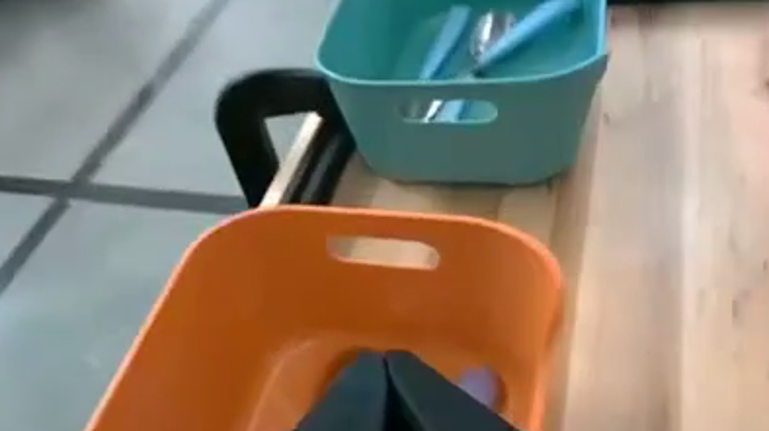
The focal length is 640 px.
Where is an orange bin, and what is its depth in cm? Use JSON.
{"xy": [276, 303], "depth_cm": 28.9}
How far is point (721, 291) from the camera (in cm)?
27.1
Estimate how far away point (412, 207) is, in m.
0.345
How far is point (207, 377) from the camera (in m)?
0.263
